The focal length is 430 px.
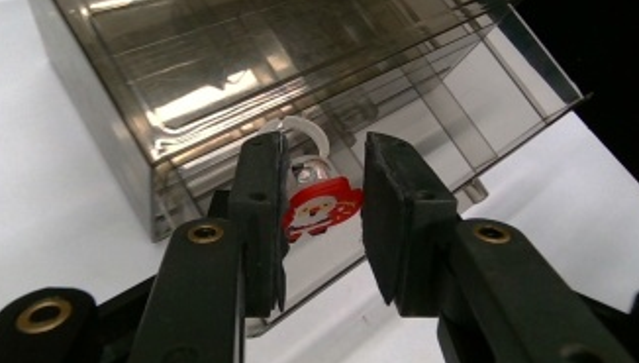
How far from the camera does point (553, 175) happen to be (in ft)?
1.16

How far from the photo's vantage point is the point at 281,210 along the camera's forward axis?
9.0 cm

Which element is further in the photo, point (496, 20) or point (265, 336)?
point (496, 20)

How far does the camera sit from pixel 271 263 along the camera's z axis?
3.23 inches

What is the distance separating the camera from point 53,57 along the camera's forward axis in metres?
0.22

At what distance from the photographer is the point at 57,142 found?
0.748 ft

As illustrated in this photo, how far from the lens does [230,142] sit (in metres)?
0.16

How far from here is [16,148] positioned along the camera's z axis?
21.9 cm

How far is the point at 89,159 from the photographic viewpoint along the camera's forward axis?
231mm

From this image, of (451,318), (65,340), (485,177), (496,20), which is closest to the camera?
(65,340)

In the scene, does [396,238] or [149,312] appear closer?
[149,312]

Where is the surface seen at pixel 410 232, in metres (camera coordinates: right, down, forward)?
(0.017, 0.010, 0.082)

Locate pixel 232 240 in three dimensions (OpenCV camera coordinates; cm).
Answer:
(-1.5, 1.0, 7.3)

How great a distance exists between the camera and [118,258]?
21.7 cm

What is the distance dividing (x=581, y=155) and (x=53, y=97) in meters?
0.40

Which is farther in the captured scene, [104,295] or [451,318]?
[104,295]

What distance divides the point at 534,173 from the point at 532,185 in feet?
0.04

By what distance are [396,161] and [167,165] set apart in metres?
0.08

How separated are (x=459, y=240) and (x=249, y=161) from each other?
0.151 ft

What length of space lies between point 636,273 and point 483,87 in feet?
0.63

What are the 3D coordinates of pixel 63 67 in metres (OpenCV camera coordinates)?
(-0.128, -0.057, 0.203)

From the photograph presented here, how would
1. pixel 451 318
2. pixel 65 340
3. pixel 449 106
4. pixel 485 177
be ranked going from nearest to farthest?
1. pixel 65 340
2. pixel 451 318
3. pixel 449 106
4. pixel 485 177

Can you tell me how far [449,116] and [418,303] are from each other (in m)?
0.16
